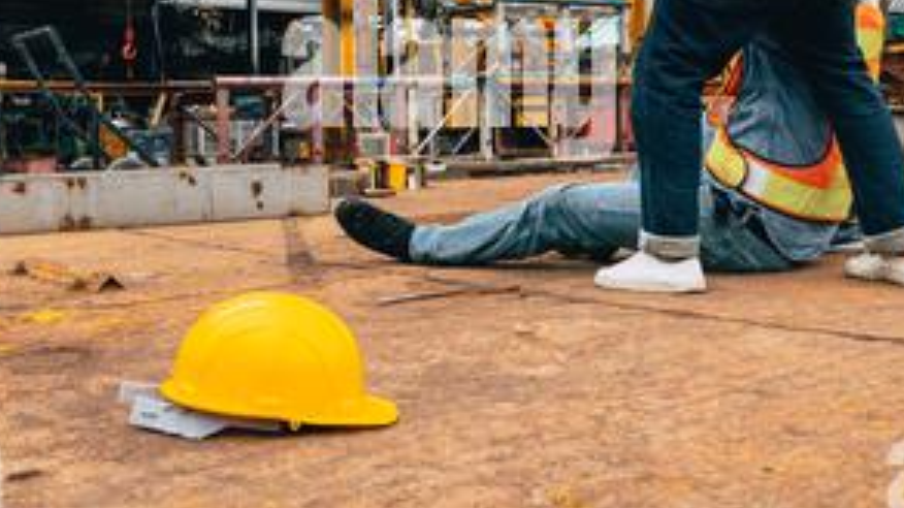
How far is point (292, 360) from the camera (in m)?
1.601
